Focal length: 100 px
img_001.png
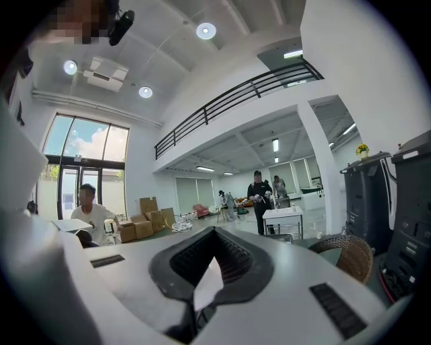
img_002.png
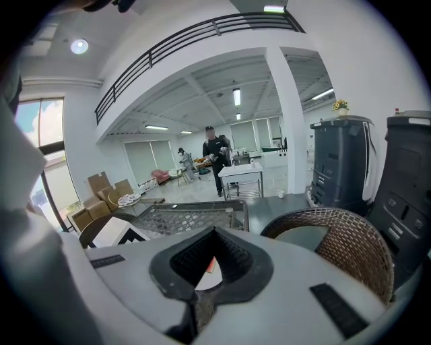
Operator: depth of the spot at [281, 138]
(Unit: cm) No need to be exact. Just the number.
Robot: 490
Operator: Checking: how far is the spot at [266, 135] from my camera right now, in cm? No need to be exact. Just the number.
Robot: 500
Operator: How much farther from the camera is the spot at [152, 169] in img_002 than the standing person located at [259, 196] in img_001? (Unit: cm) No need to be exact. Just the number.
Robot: 250
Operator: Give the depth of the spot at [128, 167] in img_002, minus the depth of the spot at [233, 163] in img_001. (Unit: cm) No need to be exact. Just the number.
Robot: -167
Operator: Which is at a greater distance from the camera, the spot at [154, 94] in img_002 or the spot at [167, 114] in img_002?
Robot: spot at [167, 114] in img_002
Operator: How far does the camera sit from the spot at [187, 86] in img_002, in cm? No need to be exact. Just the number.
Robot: 183
